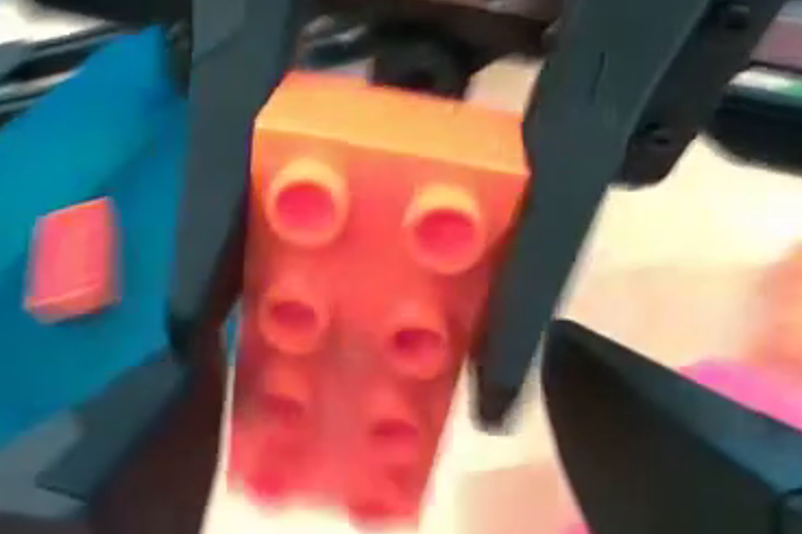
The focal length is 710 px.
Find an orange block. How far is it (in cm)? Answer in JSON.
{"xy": [389, 168], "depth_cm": 8.1}
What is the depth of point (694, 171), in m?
0.38
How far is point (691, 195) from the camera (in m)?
0.37
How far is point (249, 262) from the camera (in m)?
0.09
